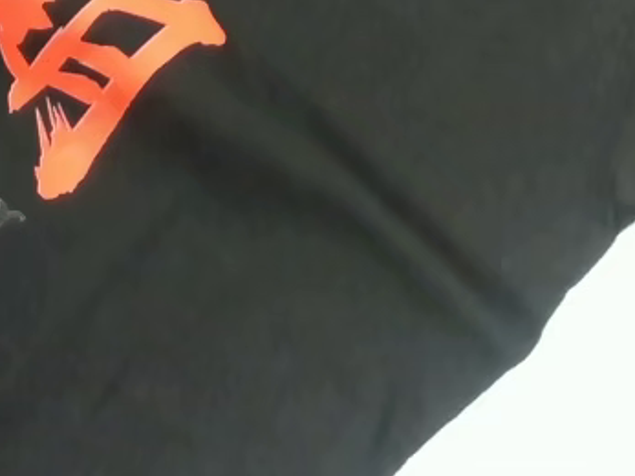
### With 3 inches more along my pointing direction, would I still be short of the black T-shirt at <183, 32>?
yes

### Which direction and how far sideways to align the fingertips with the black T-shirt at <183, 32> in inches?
left: 0.7

